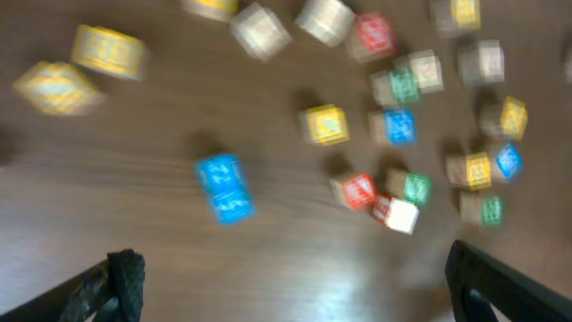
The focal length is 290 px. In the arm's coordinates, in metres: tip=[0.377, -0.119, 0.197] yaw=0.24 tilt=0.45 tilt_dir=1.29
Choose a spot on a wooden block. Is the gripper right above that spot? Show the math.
Wooden block: pixel (352, 184)
Spot straight below the gripper: (239, 184)
Error right in the picture ≈ 0.114 m
Error up in the picture ≈ -0.003 m
Picture right, in the arm's axes = (cos(yaw), sin(yaw)) = (cos(0.24), sin(0.24)) = (0.971, 0.238)
Picture up, in the arm's axes = (-sin(yaw), cos(yaw)) = (-0.238, 0.971)
Move = error right × picture right + error up × picture up = 0.114 × (0.971, 0.238) + (-0.003) × (-0.238, 0.971) = (0.111, 0.024) m
New position = tip + move = (0.377, -0.119) + (0.111, 0.024) = (0.488, -0.095) m
Distance to move = √(0.111² + 0.024²) = 0.114 m
Lined up (within 0.02 m)? 0.114 ≥ 0.02, so no
